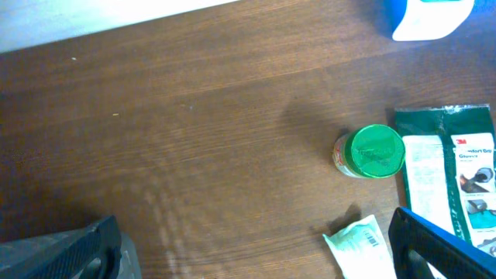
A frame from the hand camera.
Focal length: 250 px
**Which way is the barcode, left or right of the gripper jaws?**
right

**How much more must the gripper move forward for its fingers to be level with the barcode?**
17 cm

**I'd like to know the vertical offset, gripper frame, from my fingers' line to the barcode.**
down 20 cm

